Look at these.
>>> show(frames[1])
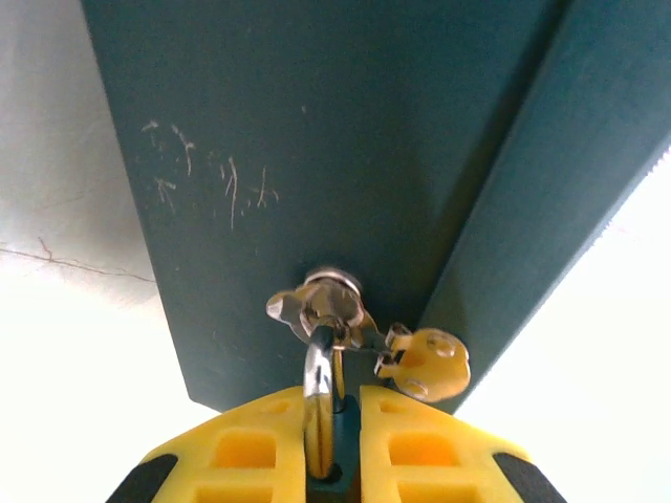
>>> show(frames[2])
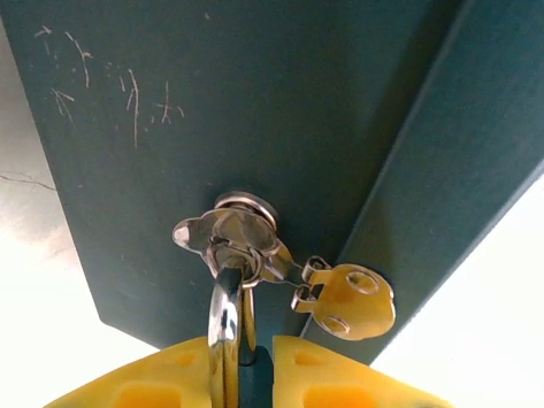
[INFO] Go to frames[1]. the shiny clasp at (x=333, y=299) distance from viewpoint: 8 cm
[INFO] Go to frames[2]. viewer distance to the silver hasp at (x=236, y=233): 8 cm
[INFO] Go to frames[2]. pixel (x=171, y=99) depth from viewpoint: 7 cm
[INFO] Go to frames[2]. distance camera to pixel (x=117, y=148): 8 cm
